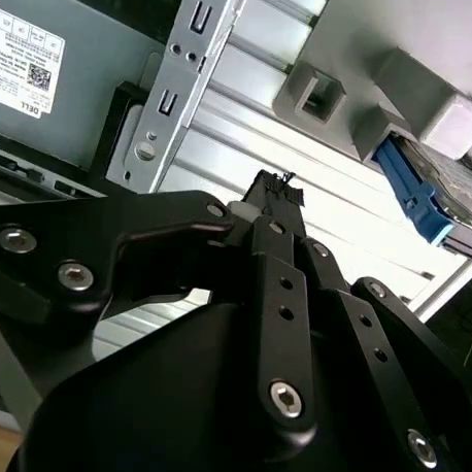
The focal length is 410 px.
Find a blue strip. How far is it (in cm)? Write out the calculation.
Position in the image: (414, 195)
Opposite edges: (398, 200), (429, 183)
Apparent size = √((429 − 398)² + (200 − 183)²) = 35 px
True size ≈ 2.2 cm
Depth = focal length × true size ÷ apparent size = 410 × 2.2 ÷ 35 = 25.8 cm
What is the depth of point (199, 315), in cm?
8.4
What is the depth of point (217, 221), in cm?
10.8
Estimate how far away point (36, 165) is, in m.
0.20
